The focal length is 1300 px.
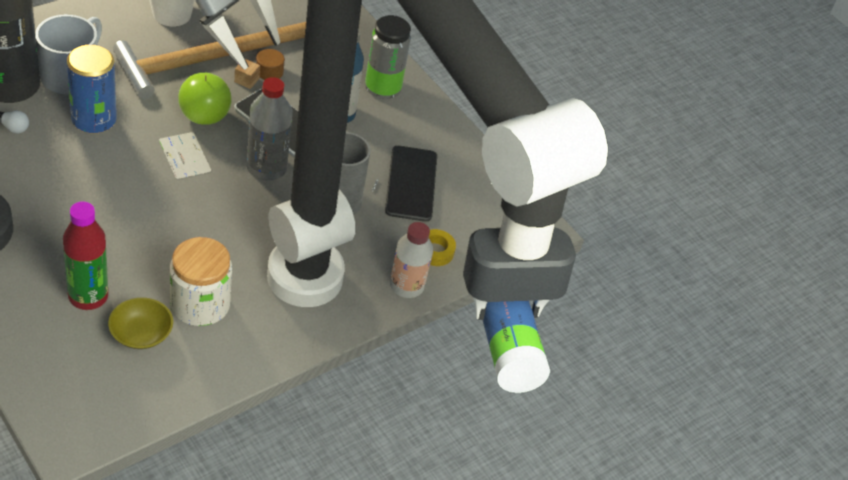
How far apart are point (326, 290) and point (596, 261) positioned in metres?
1.280

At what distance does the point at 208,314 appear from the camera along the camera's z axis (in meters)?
1.710

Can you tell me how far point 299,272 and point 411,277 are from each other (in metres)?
0.154

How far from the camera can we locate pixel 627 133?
3.231 metres

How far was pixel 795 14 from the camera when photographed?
3668 millimetres

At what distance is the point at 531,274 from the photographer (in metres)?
1.293

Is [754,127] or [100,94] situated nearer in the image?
[100,94]

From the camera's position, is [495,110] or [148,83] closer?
[495,110]

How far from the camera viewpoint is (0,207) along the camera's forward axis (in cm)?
177.0

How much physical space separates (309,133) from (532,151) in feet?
1.523

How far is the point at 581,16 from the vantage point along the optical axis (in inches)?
138.43

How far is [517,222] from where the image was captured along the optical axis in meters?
1.249

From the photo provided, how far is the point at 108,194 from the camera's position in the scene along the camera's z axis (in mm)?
1860

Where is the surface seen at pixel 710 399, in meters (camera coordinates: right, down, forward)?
(0.600, 0.334, 2.721)

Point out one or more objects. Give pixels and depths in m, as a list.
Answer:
- card [185, 155]: 1.932 m
- block [247, 75]: 2.030 m

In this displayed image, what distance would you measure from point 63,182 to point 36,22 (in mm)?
356

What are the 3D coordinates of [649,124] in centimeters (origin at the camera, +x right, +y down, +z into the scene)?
(56.7, -29.0, 326.6)
